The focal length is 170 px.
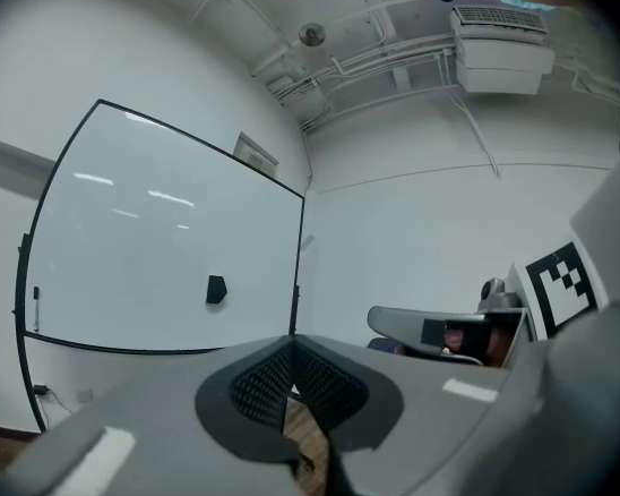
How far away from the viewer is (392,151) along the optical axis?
1.53 metres

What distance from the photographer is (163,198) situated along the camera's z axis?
48.7cm

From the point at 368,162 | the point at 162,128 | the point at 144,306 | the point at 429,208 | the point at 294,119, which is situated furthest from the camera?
the point at 294,119

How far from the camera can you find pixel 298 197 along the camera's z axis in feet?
3.52

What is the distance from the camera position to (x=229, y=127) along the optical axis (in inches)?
40.36

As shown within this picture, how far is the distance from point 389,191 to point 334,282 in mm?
969

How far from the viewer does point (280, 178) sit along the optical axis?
151.7 centimetres

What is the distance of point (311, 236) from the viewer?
1731 millimetres

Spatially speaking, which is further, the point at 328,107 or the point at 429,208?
the point at 328,107

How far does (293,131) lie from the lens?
1777 millimetres

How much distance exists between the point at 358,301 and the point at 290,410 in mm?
1080

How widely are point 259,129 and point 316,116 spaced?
940 mm

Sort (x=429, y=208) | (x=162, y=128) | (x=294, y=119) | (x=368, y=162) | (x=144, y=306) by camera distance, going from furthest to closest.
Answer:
1. (x=294, y=119)
2. (x=368, y=162)
3. (x=429, y=208)
4. (x=162, y=128)
5. (x=144, y=306)

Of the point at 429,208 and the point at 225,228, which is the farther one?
the point at 429,208

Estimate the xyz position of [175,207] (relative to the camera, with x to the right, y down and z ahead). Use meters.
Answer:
(-0.498, -0.156, 0.522)

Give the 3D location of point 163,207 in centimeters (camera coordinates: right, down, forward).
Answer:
(-52.7, -15.2, 48.6)

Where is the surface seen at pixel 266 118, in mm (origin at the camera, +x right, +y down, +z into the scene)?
(-395, -1255, 1389)

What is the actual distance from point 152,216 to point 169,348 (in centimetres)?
47.9

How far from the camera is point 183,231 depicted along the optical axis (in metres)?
0.54

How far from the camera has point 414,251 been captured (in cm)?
126.1

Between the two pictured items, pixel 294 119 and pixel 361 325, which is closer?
pixel 361 325

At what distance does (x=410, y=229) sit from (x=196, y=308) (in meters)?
1.52

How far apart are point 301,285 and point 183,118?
156.9 centimetres
